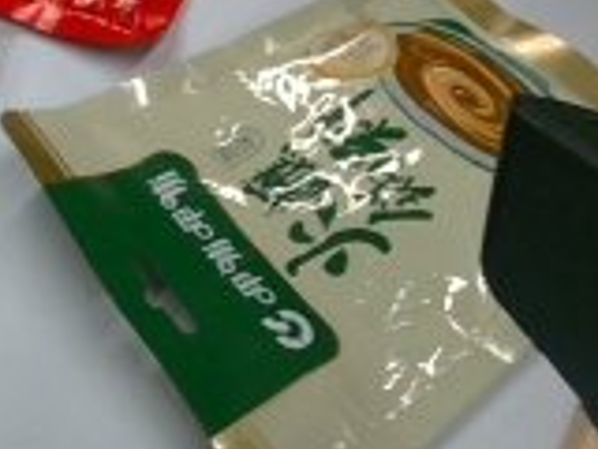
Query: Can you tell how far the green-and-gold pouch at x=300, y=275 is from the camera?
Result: 22.4 centimetres
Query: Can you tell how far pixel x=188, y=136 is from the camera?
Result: 23.9 centimetres
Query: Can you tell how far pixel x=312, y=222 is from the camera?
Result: 23.4 centimetres
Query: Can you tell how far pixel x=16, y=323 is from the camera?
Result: 19.7 centimetres
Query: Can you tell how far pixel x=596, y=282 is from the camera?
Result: 9.4 centimetres
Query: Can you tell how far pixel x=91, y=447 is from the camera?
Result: 18.5 centimetres
